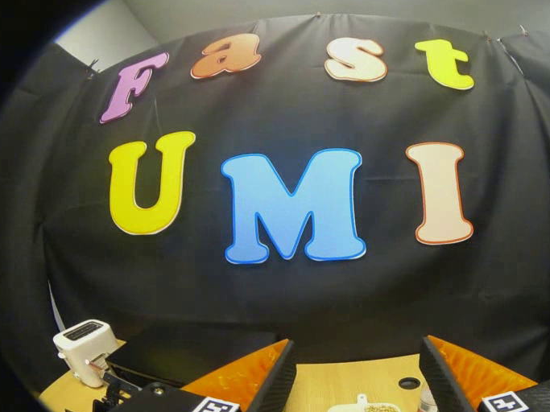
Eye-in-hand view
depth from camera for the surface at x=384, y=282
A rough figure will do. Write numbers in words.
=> twenty-one inches
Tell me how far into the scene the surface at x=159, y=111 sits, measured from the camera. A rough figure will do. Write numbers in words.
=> twenty-eight inches
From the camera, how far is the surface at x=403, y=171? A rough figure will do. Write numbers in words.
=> twenty-two inches
